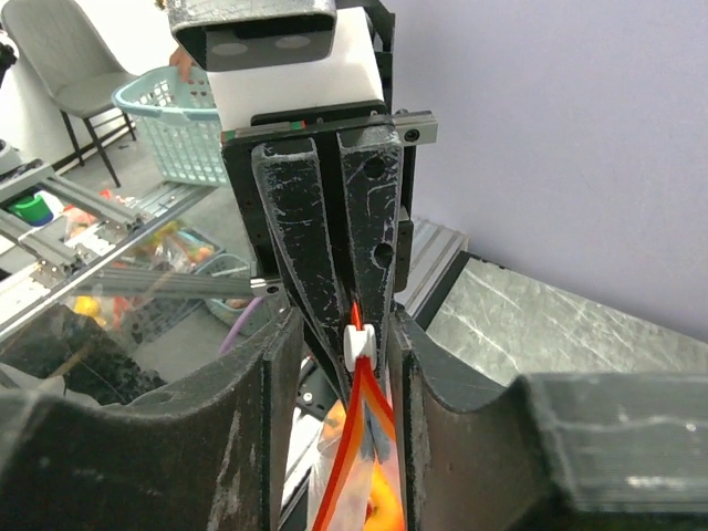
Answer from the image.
Prompt: The slider at 357,345 is how far from the camera? Roughly is fine. Don't use digits.
Response: sixteen centimetres

Prompt: The surface at 622,59 is how far from the camera? Roughly is fine. Don't use digits.
Response: forty-six centimetres

Prompt: The surface at 123,334 is how far from the camera? Roughly is fine. Don't use digits.
Response: sixty-four centimetres

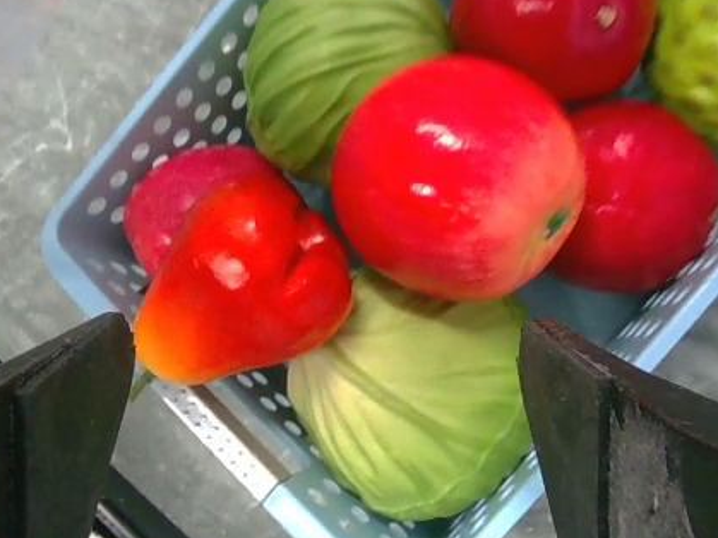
Prompt: The surface at 108,271 is how far from the camera? Roughly is fine. Don't use digits.
Response: twenty-eight centimetres

Prompt: The surface at 17,5 is how far from the camera? Roughly is fine. Don't use digits.
Response: forty centimetres

Prompt: The surface at 700,209 is how far from the camera? Roughly is fine. Don't use digits.
Response: twenty-four centimetres

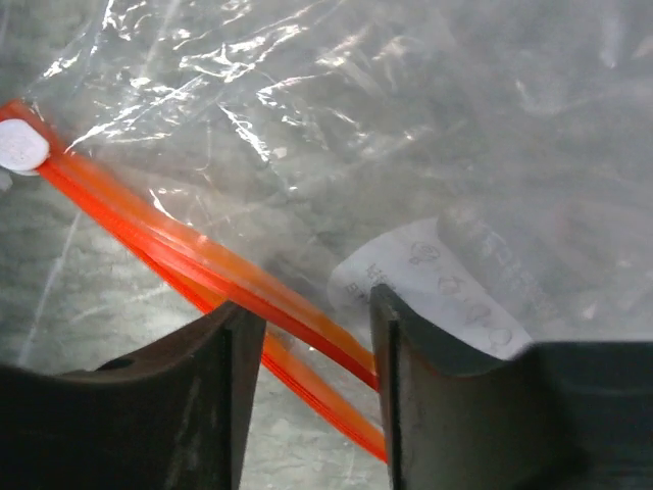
Prompt: The red-orange zipper at 205,260 is how far from the camera? Roughly is fine. Don't use digits.
Response: fourteen centimetres

Prompt: The zip-top bag at 408,134 is how far from the camera? Roughly is fine. Don't use digits.
Response: thirteen centimetres

Prompt: The surface at 457,303 is how far from the camera? Roughly is fine. Don't use digits.
Response: fifteen centimetres

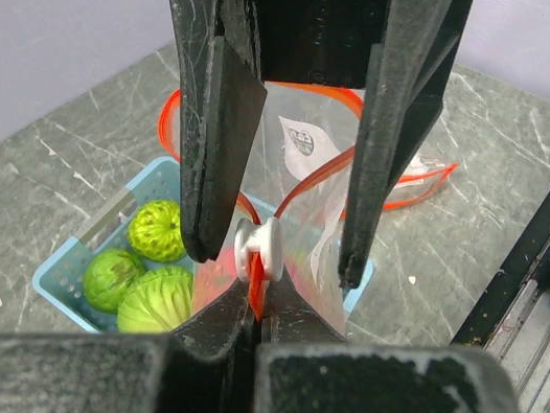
Prompt: The basket at 65,277 is how far from the camera? Roughly is fine. Don't use digits.
Response: forty-five centimetres

Prompt: The surface at 132,127 is how far from the camera? Roughly is fine. Don't use digits.
Response: sixty-seven centimetres

Prompt: The surface at 98,147 is how far from the camera? Roughly is fine. Don't use digits.
Response: sixty-five centimetres

